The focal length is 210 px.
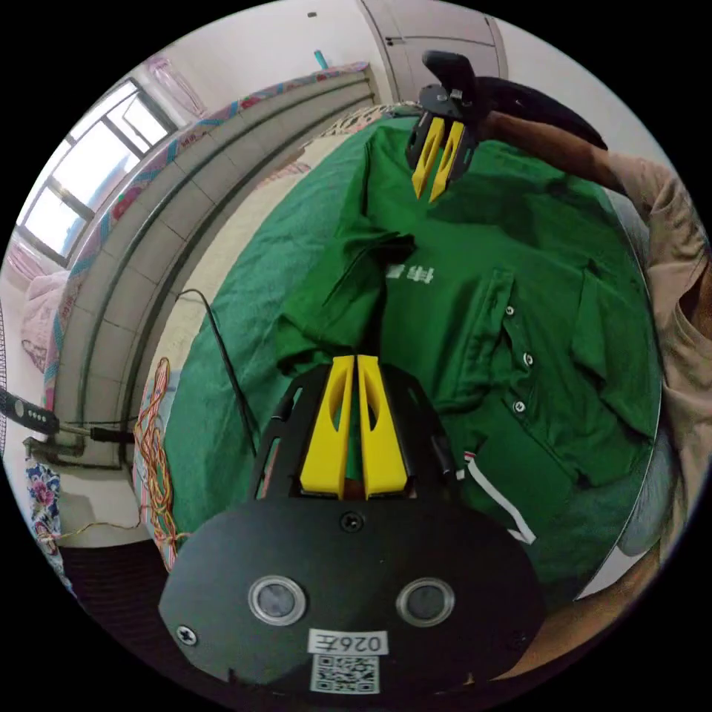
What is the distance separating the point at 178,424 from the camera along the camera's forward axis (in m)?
0.273

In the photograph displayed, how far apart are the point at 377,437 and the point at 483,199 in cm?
37.6

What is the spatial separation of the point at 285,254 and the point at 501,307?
31.1 centimetres

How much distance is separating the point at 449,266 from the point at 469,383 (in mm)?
140

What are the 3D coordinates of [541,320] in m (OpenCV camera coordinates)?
(0.205, -0.048, 0.181)

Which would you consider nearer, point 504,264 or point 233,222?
point 504,264

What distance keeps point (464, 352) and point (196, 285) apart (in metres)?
0.554

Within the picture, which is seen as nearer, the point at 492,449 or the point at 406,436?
the point at 406,436

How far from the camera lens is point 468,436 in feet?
0.598

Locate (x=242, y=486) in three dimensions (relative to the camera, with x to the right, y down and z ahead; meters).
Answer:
(-0.171, 0.177, 0.240)

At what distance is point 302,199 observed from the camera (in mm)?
326

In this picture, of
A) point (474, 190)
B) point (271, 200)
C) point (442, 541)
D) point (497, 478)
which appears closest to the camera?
point (442, 541)

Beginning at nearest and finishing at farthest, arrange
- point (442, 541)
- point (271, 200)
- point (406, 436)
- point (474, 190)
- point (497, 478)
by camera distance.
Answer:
point (442, 541), point (406, 436), point (497, 478), point (474, 190), point (271, 200)

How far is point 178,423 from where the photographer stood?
0.273m

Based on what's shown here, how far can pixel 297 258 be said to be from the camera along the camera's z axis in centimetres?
28.6

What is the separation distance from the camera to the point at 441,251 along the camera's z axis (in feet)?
0.762

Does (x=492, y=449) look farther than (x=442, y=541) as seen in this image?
Yes

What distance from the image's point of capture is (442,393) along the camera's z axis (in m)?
0.193

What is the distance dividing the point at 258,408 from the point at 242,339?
0.100 metres

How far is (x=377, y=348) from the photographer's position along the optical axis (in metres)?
0.218

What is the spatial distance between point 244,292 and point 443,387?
0.313 metres

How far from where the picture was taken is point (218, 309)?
0.992 feet

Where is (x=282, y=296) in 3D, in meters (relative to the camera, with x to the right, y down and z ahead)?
(-0.112, -0.094, 0.276)
